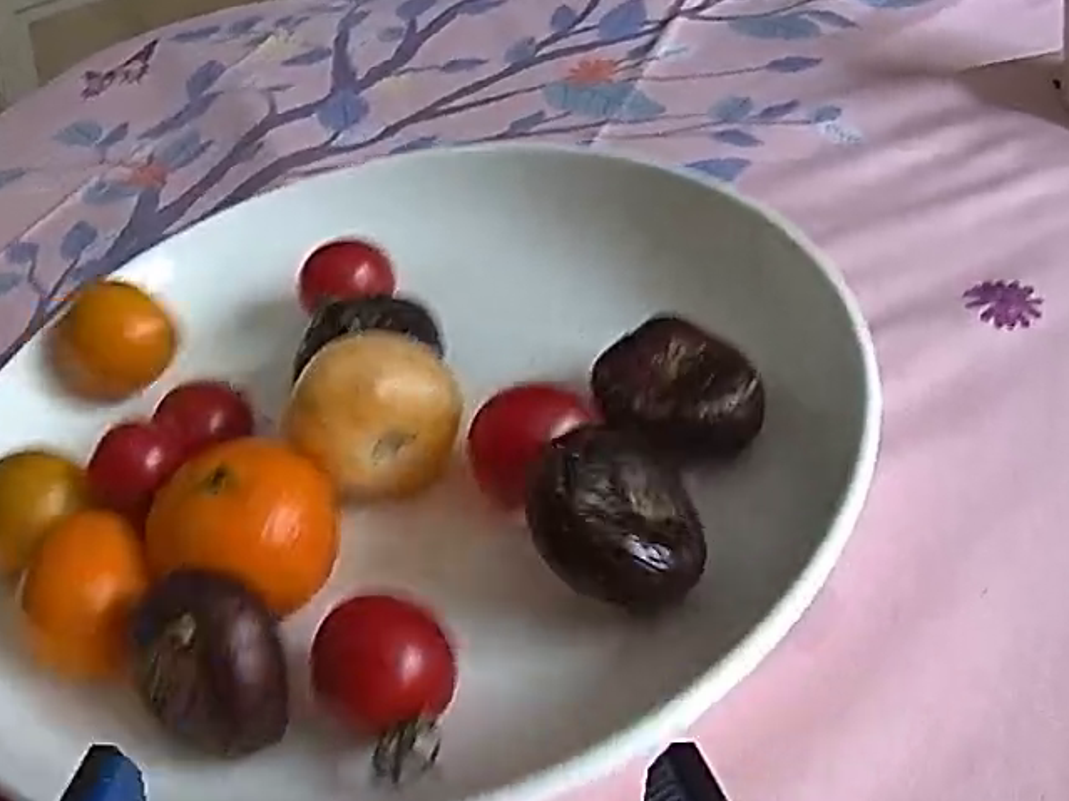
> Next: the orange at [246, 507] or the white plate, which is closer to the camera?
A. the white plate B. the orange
B
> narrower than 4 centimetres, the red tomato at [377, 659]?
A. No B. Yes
B
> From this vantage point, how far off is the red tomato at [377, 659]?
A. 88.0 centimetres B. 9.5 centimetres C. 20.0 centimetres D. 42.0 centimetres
C
